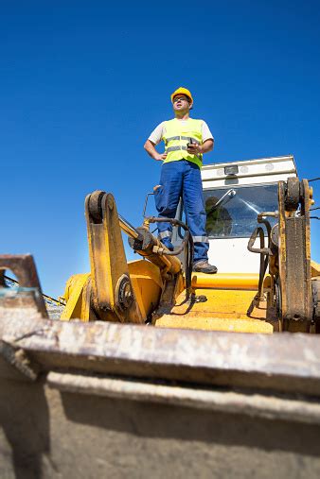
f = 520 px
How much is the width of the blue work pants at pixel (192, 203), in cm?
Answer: 43.7 centimeters
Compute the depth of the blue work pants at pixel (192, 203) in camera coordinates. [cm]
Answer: 483.0 centimeters
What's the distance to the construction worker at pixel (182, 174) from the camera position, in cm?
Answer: 490.9 centimeters
